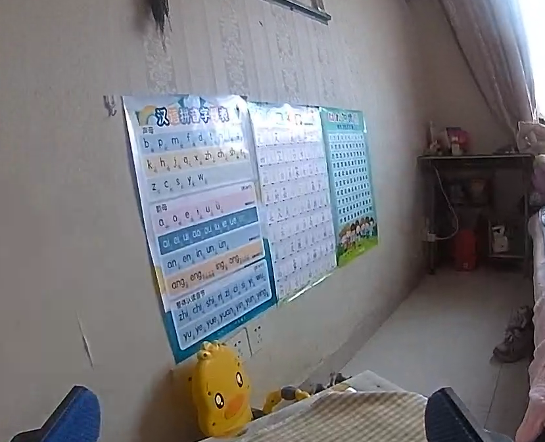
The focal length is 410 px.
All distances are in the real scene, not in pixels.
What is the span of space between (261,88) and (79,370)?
85.8cm

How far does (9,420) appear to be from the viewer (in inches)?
20.33

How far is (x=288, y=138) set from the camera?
3.971 feet

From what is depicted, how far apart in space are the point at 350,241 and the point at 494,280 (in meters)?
1.185

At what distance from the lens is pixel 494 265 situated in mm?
2268

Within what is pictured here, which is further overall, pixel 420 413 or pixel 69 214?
pixel 69 214

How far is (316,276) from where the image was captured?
132.3 cm

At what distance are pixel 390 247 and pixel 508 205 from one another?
103.5cm

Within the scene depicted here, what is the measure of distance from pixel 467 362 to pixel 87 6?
1.602 m

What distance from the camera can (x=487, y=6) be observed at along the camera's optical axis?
2085 mm

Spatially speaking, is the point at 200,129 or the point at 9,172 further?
the point at 200,129

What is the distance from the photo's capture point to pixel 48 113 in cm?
62.1

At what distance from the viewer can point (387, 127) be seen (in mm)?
1896

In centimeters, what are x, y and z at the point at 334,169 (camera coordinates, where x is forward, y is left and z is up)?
(144.2, -22.4, 18.9)

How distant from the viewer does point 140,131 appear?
2.575 feet

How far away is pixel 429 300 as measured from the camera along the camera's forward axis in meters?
1.974

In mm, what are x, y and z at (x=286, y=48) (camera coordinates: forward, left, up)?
(1225, -46, 562)

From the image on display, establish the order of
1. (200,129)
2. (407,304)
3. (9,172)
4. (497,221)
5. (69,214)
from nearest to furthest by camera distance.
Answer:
1. (9,172)
2. (69,214)
3. (200,129)
4. (407,304)
5. (497,221)

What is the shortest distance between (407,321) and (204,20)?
4.996 ft

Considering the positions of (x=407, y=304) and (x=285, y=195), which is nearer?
(x=285, y=195)

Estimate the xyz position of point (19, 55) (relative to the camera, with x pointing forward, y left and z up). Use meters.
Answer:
(0.566, 0.434, 0.309)

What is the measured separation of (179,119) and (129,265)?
34.4cm

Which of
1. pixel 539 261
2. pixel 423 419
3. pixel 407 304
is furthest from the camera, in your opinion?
pixel 407 304
